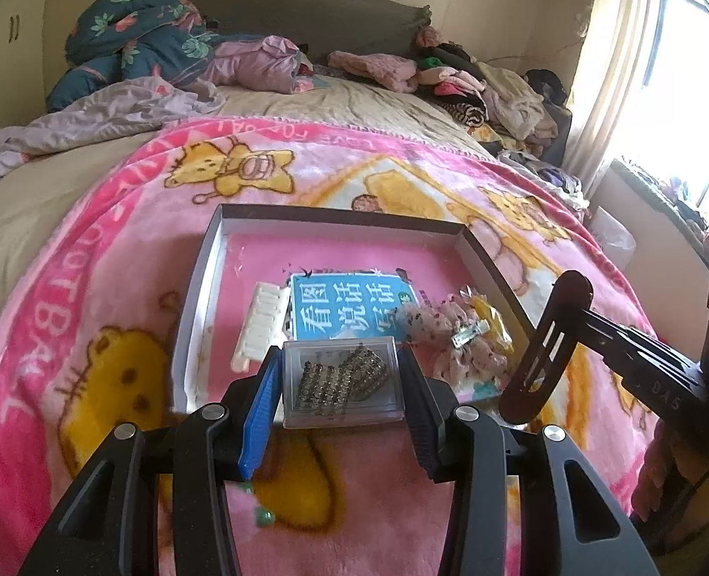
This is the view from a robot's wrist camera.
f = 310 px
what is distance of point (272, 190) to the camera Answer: Approx. 39.6 cm
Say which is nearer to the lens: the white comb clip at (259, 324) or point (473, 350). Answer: The white comb clip at (259, 324)
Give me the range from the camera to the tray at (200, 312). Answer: Approx. 22.5 cm
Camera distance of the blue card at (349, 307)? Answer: Approx. 27.7 cm
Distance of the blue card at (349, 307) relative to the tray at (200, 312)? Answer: Approx. 13.1 cm
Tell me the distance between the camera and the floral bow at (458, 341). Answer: Approx. 24.3 cm
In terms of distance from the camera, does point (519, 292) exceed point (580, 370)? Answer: Yes
